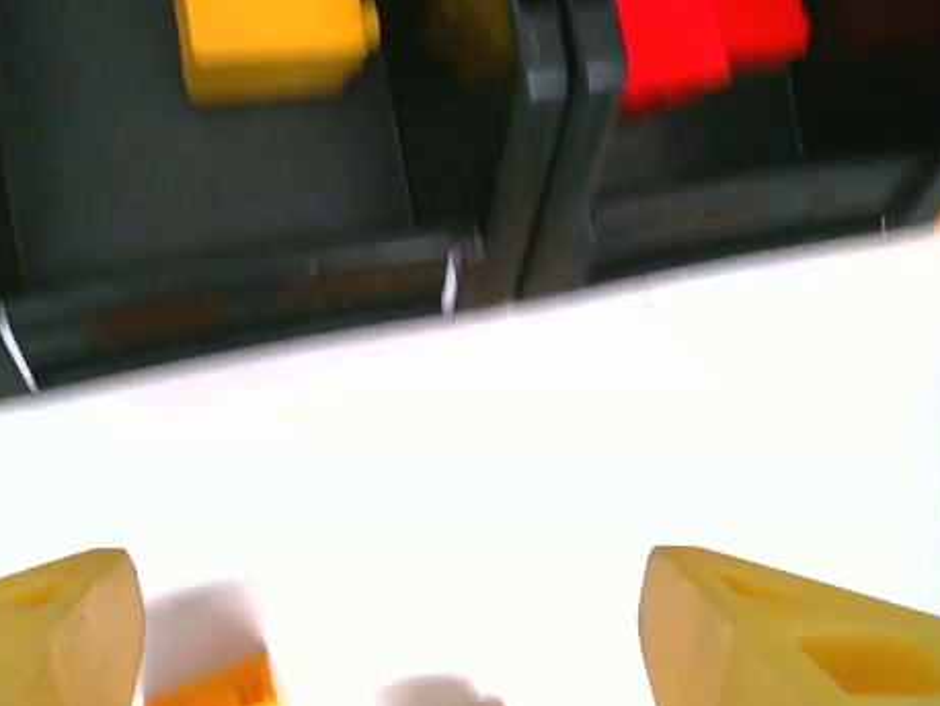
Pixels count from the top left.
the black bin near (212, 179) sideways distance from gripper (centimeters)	left by 4.3
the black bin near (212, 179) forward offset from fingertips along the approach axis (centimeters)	12.4
